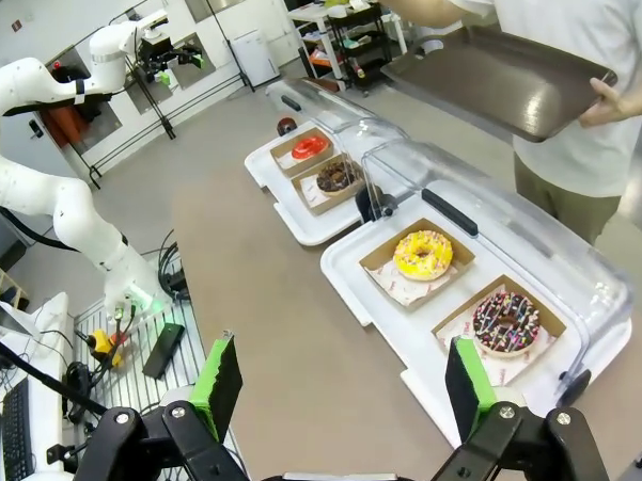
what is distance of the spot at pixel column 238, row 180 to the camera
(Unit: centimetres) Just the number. 102
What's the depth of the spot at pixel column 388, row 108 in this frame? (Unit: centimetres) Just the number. 280
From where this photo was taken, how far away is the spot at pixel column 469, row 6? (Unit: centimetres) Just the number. 61
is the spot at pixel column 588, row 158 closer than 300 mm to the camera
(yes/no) No.
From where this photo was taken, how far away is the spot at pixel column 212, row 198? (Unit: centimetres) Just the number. 100
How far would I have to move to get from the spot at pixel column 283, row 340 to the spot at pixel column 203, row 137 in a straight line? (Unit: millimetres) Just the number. 3290
